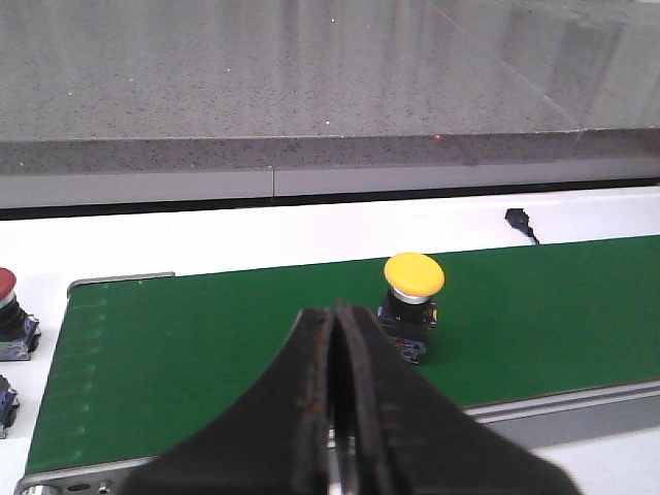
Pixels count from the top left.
Would the red button @ [7, 278] sit on the right once the photo is rotated through 180 degrees?
a: no
b: yes
Answer: b
To grab the red button @ [7, 278] from the side while staying clear of the large yellow button @ [414, 273], approach from its right or left side, camera's view?
a: right
b: left
Answer: b
